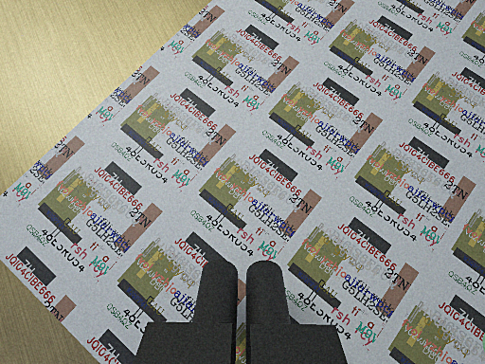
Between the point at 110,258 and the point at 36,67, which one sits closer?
the point at 110,258

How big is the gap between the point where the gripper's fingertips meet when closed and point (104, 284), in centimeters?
6.0

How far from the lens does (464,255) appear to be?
13.7 cm

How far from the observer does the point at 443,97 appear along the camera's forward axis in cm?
15.9

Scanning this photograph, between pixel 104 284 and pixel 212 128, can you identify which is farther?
pixel 212 128

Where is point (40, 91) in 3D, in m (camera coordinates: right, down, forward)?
(-0.102, -0.046, 0.158)

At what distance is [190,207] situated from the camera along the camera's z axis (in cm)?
14.2

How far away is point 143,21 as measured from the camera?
6.71 inches

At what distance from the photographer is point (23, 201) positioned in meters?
0.14

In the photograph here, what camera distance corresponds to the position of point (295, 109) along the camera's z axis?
6.14 inches

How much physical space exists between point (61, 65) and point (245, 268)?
139mm

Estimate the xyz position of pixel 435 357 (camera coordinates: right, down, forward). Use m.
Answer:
(0.077, 0.070, 0.126)

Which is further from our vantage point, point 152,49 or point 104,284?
point 152,49

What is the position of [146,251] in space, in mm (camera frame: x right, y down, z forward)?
(-42, 30, 136)

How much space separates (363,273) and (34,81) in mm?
184

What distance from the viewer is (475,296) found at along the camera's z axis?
13.2 cm

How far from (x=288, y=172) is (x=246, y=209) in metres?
0.03

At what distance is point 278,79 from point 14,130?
0.434 ft

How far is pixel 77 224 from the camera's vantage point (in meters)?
0.14

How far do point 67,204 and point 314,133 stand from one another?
0.392 ft

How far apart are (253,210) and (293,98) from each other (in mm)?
61

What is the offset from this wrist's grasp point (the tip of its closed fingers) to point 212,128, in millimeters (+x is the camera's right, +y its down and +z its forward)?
(-14, -64, 32)

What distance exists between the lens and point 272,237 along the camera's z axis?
13.8 cm
